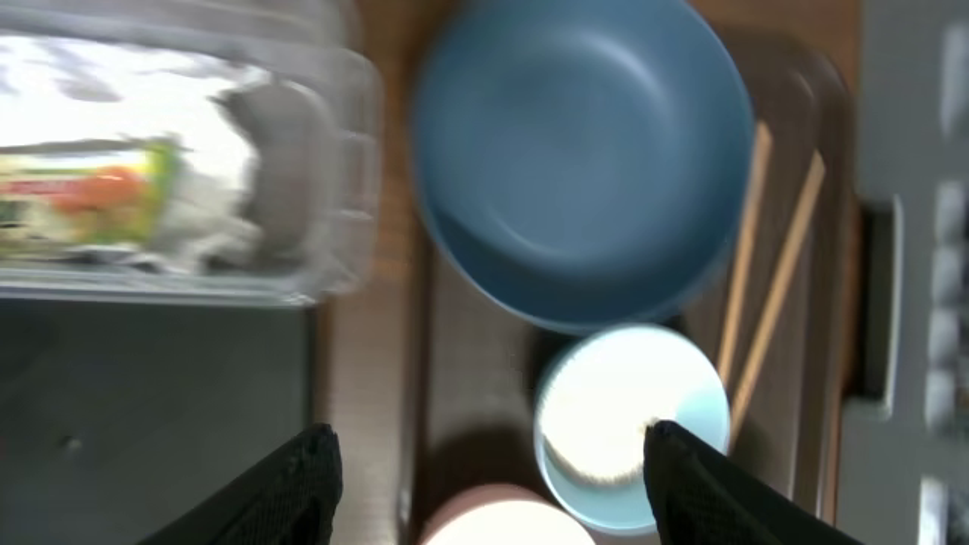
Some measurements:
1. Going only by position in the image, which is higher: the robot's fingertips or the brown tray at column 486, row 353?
The brown tray at column 486, row 353
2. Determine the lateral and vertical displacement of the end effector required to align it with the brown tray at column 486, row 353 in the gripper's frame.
Left 0.1 centimeters, then down 11.1 centimeters
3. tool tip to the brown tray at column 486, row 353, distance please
About 21.9 centimeters
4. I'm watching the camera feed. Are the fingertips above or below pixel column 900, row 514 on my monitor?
Above
